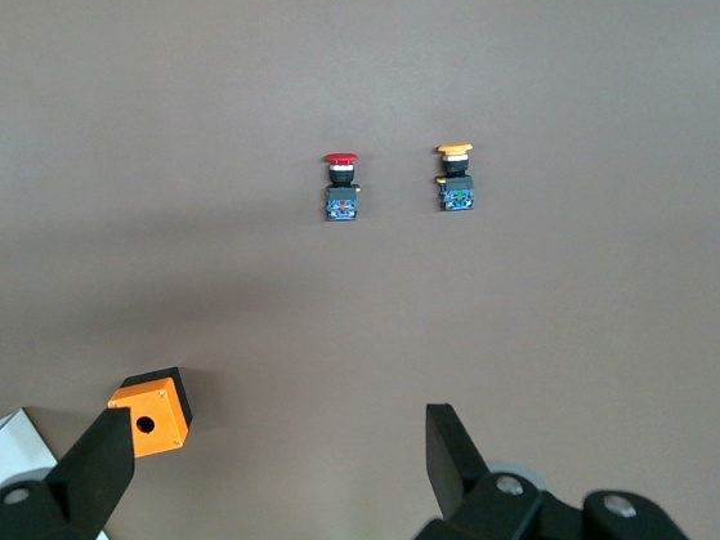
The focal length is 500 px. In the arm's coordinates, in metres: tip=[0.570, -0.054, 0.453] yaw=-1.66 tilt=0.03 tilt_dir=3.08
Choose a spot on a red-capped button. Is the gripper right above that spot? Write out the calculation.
Red-capped button: at (336, 159)
Where the gripper would land: (299, 226)
Gap right in the image: about 0.045 m
Gap up in the image: about 0.080 m
Image right, in the arm's axes = (cos(yaw), sin(yaw)) = (cos(-1.66), sin(-1.66)) = (-0.089, -0.996)
Image up, in the arm's axes = (-sin(yaw), cos(yaw)) = (0.996, -0.089)
Move = gap right * image right + gap up * image up = 0.045 * (-0.089, -0.996) + 0.080 * (0.996, -0.089) = (0.076, -0.052) m
Target = tip + move = (0.570, -0.054) + (0.076, -0.052) = (0.646, -0.106) m
Length of the move = sqrt(0.076^2 + (-0.052)^2) = 0.092 m
Lined up (within 0.02 m)? 0.092 >= 0.02, so no
